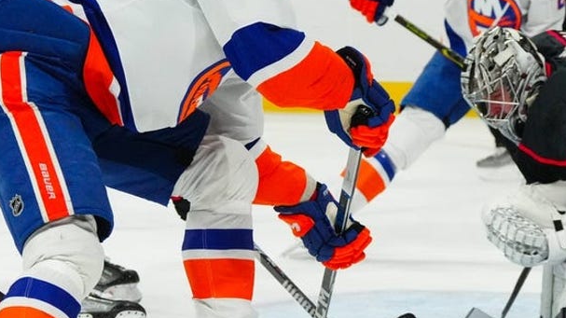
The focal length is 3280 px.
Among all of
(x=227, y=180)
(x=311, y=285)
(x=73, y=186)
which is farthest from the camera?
(x=311, y=285)

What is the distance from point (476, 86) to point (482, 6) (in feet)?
14.7

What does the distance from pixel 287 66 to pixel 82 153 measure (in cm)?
37

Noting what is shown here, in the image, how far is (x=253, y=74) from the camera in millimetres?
5214

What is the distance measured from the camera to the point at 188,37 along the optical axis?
17.7ft

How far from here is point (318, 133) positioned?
14.3m

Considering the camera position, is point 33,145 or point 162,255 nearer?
point 33,145

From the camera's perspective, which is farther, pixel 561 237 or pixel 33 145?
pixel 561 237

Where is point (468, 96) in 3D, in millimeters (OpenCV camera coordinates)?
(388, -131, 6845)

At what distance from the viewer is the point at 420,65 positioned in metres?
15.6

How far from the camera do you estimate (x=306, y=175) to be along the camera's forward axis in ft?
20.7

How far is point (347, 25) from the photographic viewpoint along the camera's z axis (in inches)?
615

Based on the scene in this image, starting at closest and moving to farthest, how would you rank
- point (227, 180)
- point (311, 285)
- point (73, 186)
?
point (73, 186), point (227, 180), point (311, 285)

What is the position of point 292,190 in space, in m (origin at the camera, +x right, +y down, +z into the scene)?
(0.02, 0.06, 6.29)

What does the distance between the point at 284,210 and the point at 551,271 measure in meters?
0.87

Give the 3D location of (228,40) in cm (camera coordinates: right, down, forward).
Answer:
(-9, -19, 524)

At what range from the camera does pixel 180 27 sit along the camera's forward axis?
5.37 m

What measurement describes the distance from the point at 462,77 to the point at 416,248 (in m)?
2.66

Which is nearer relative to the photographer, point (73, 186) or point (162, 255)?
point (73, 186)

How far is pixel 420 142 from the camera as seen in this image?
32.1 feet

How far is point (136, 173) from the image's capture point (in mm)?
5985

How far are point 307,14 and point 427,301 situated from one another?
25.5 ft

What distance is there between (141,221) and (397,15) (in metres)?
1.12
